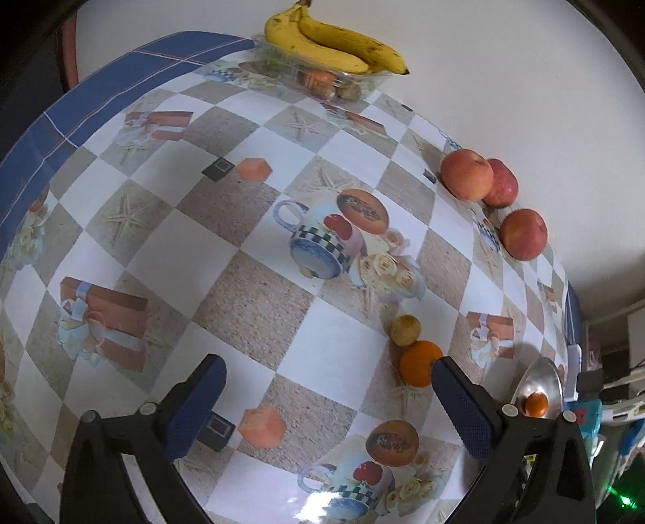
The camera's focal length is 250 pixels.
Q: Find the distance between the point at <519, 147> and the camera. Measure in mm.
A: 281
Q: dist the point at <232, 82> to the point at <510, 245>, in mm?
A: 440
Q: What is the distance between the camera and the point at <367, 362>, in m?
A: 0.177
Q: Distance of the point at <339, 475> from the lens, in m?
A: 0.142
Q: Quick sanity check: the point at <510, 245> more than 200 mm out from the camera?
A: yep
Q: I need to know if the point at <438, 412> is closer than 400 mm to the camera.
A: yep
